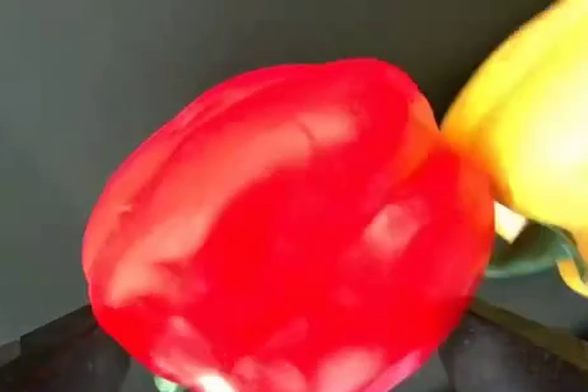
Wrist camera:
**Left or right: where is the yellow pepper at x=574, y=152 relative to the jaws?**
right

**does the red pepper at x=281, y=242 fall within 60 millimetres of gripper tips
Return a boolean.**
true

**the depth at the yellow pepper at x=574, y=152?**
approximately 81 millimetres

